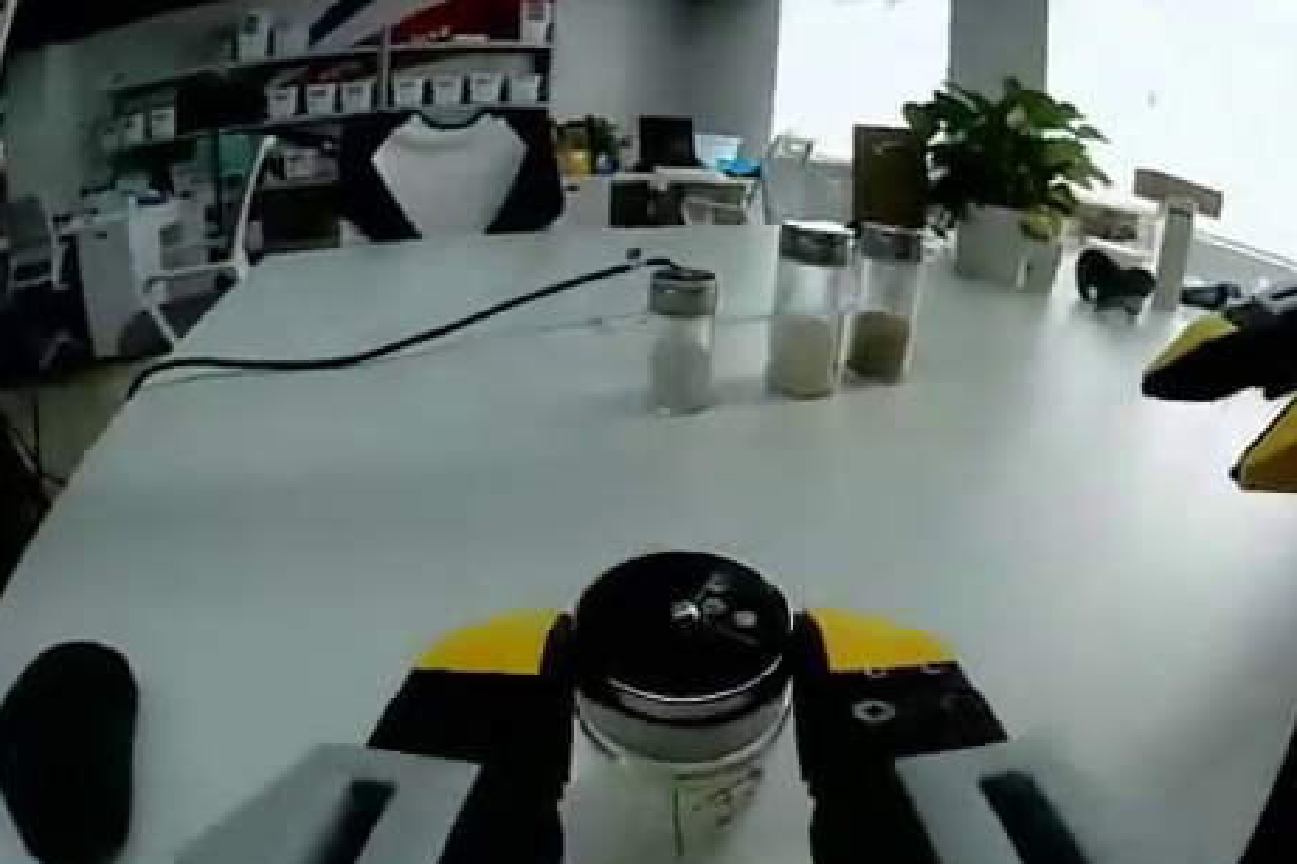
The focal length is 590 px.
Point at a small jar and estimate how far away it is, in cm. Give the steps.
Position in the image: (817, 249)
Endpoints: (800, 396), (818, 220)
Size in the image = sqrt((818 - 800)^2 + (396 - 220)^2) = 177 px
Physical size: about 12.8 cm
Depth = focal length * physical size / size in the image = 590 * 12.8 / 177 = 42.7 cm
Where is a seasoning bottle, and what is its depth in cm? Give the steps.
Position in the image: (685, 296)
Endpoints: (682, 268), (682, 412)
Size in the image = 412 - 268 = 144 px
Physical size: about 9.5 cm
Depth = focal length * physical size / size in the image = 590 * 9.5 / 144 = 38.9 cm
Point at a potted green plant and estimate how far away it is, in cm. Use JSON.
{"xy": [1011, 161], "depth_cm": 84.3}
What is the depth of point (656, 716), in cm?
9.0
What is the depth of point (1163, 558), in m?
0.236
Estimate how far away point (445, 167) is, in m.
1.085
